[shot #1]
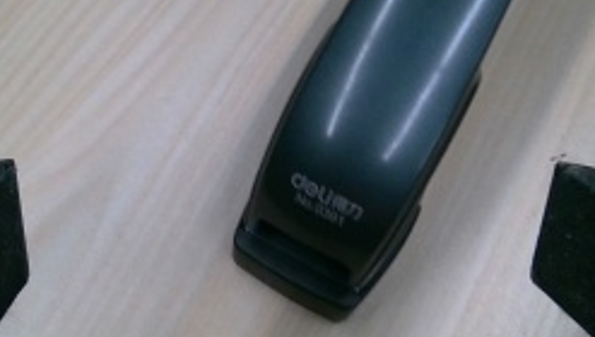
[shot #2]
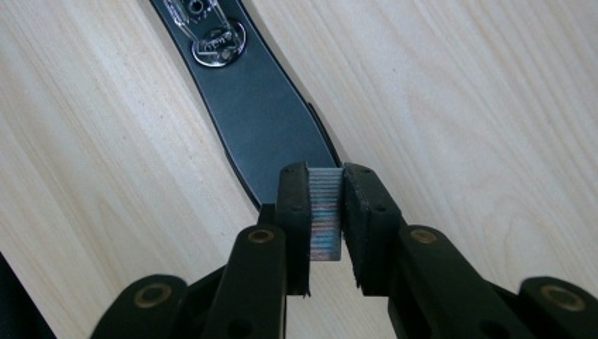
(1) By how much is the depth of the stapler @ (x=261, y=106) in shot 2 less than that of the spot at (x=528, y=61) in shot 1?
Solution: 72 mm.
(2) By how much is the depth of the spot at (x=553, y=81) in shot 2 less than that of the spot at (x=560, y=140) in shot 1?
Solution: 45 mm.
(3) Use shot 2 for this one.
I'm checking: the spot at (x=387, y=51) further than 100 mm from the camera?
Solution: Yes.
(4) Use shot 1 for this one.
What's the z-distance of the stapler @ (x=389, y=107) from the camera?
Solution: 140 mm.
